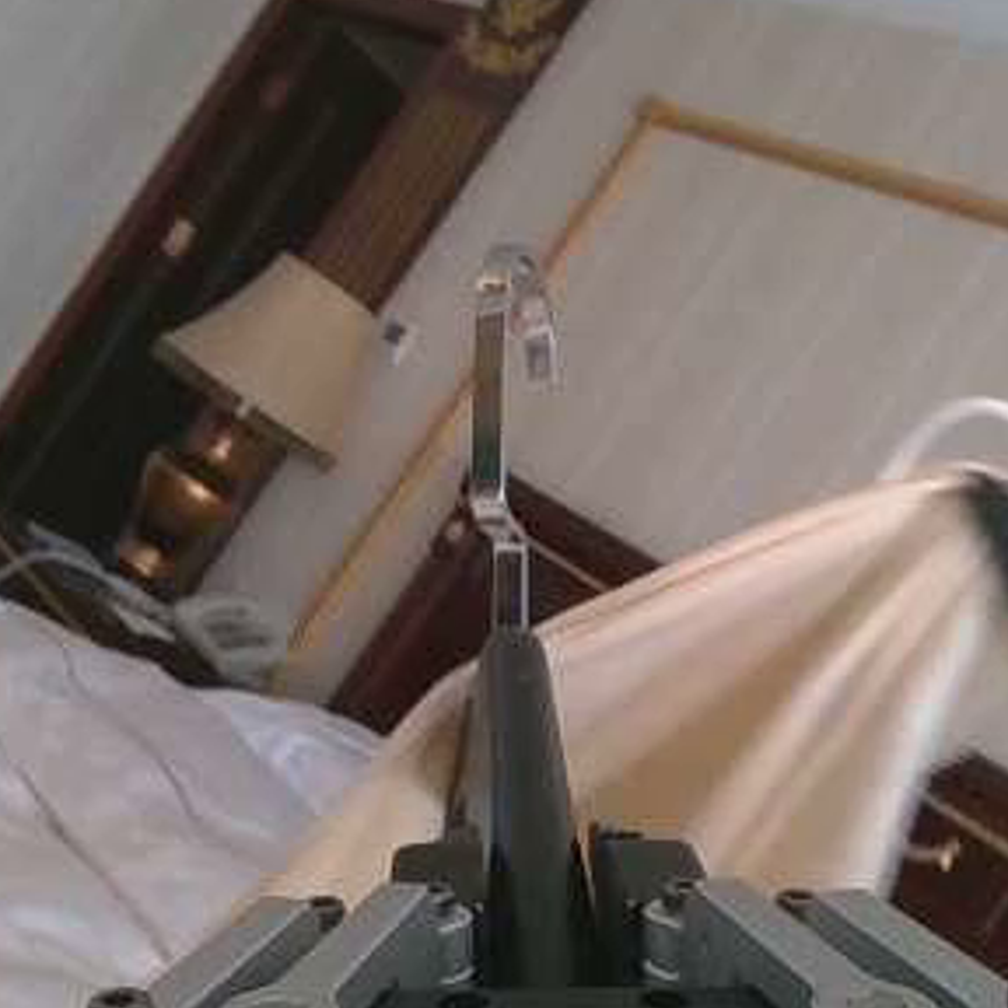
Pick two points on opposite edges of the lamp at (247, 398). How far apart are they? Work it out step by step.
Physical size ≈ 59.6 cm
Endpoints: (137, 493), (358, 305)
Size in pixels = √((358 − 137)² + (493 − 305)²) = 290 px
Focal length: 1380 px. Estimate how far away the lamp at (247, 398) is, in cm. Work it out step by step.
Distance = focal length × physical size / size in pixels = 1380 × 59.6 / 290 = 283.6 cm
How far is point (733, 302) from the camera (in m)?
2.51
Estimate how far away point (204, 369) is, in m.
2.69
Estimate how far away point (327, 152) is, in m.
3.77
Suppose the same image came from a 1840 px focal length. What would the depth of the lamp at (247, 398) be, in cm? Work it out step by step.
Distance = focal length × physical size / size in pixels = 1840 × 59.6 / 290 = 378.2 cm
